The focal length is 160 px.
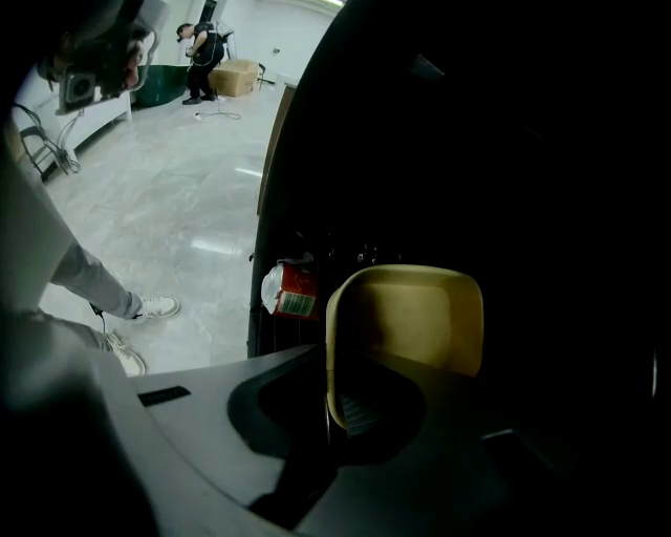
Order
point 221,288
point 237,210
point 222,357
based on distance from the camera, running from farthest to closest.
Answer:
point 237,210 → point 221,288 → point 222,357

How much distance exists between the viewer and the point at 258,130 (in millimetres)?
1419

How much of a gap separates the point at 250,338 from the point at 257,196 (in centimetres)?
93.7

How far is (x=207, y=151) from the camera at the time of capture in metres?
0.967

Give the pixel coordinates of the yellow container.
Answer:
(409,316)

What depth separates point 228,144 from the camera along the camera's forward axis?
111.1cm

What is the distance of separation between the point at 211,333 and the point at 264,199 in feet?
2.525

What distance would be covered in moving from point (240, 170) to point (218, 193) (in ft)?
1.073

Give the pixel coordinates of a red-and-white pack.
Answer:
(290,291)

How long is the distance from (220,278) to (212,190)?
0.663 metres

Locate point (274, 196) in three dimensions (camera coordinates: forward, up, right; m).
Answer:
(0.142, 0.068, -0.060)

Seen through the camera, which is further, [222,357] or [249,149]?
[249,149]

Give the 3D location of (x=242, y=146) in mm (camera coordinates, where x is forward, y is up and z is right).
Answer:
(1185, 1160, -896)

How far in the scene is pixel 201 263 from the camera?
2.249 feet

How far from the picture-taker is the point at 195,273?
65.2cm

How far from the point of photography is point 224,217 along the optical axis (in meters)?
0.848

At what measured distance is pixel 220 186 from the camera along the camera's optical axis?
2.997 feet

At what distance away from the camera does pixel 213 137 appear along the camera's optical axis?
106.4cm

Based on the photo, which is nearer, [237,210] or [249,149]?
[237,210]
